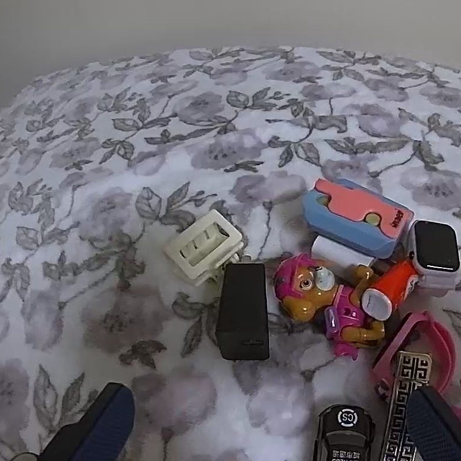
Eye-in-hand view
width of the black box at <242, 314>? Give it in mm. 28
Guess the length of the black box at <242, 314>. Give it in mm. 62
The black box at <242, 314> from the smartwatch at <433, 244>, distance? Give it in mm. 131
